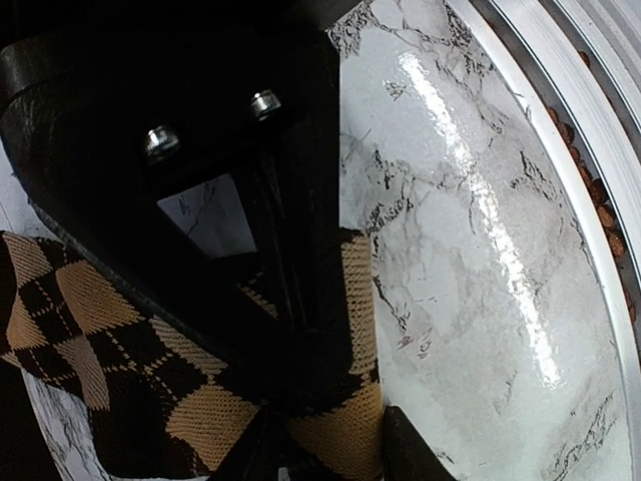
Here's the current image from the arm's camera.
How much further from the camera does the point at (469, 233) appear to be than the point at (299, 95) (centimetres)? A rough figure will do. Answer in JSON.
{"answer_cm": 3}

Guess how far the point at (482, 330) is from the lens. In centimetres, please. A rough figure will do. Answer in JSON.
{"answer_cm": 9}

Range to the point at (505, 439) (centimetres)? A rough figure will do. Answer in JSON.
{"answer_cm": 9}

What depth does the camera see the point at (162, 71) at (centimetres)? A rough figure will do. Answer in JSON.
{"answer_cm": 4}

Guess how far the point at (348, 26) is from the lens. In centimetres, please. A rough figure will do. Answer in JSON.
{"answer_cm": 10}

Estimate the camera's range to the point at (265, 404). In centimetres, please. A rough figure will do. Answer in JSON.
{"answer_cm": 9}

How far is the point at (469, 233) from the point at (162, 71) (centimetres)? A rough figure will do. Answer in JSON.
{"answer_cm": 9}

